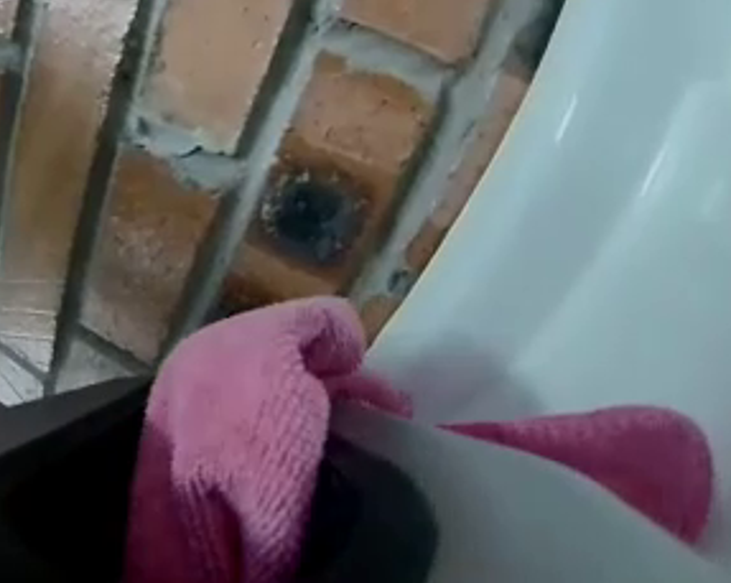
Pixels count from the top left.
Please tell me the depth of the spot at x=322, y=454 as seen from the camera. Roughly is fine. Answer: Close to 0.09 metres.
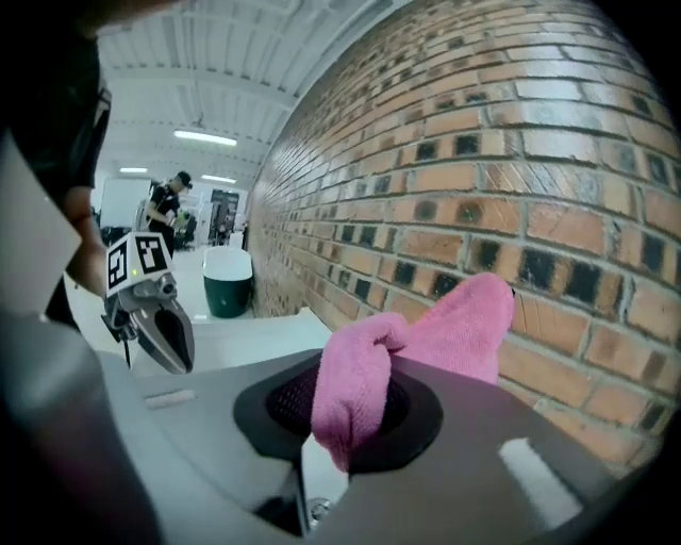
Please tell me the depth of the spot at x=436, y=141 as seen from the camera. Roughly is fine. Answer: Close to 0.22 metres.
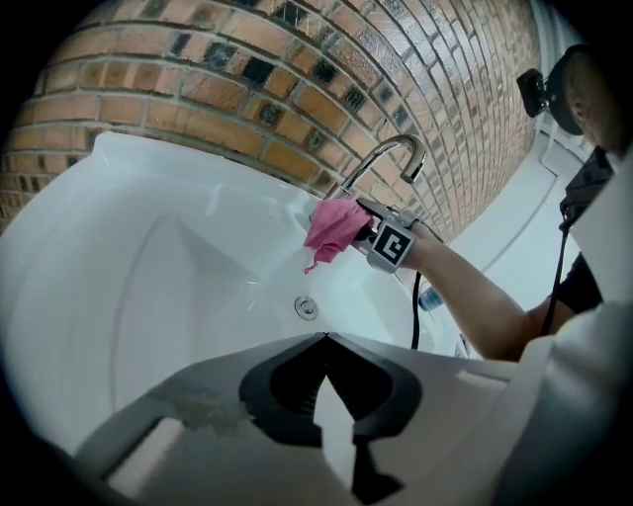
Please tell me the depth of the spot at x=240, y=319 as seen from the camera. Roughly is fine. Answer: Close to 0.24 metres.
